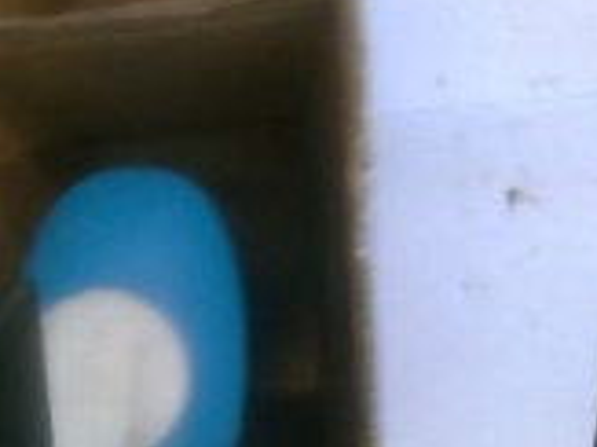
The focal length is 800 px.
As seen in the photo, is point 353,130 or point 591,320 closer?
point 353,130

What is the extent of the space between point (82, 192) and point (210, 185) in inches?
6.51

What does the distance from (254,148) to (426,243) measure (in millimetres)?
84

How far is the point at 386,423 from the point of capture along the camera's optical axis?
33.6 cm

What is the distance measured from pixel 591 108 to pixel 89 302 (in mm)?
272

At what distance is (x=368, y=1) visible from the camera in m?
0.354

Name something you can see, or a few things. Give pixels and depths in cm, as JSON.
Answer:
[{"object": "bottle", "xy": [155, 324], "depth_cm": 14.6}, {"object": "box", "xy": [346, 141], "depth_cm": 18.8}]

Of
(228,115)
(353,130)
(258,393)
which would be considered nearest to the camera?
(353,130)

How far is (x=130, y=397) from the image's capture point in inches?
5.26

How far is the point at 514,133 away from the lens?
351mm

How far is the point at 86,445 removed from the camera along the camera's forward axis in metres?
0.130

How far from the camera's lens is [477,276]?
0.344m

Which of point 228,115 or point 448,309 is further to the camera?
point 448,309

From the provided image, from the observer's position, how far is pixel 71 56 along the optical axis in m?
0.202

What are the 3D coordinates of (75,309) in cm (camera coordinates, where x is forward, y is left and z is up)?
(14.3, 4.1, -1.6)

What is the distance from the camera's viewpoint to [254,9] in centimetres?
18.4

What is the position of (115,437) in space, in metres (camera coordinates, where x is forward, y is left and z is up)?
(0.134, 0.032, -0.037)
